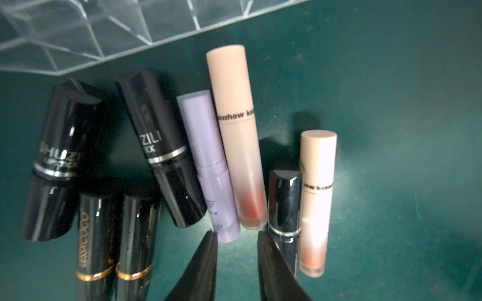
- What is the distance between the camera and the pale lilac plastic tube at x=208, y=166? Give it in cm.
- 8.8 centimetres
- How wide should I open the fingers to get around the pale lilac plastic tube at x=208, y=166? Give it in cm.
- 1.6 centimetres
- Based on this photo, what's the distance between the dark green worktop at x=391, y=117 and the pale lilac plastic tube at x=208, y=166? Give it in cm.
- 11.8 centimetres
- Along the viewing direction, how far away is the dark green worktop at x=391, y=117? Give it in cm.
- 10.7 centimetres
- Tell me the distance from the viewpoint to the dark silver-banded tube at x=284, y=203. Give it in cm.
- 9.4 centimetres
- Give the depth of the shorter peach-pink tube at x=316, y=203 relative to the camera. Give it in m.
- 0.099 metres
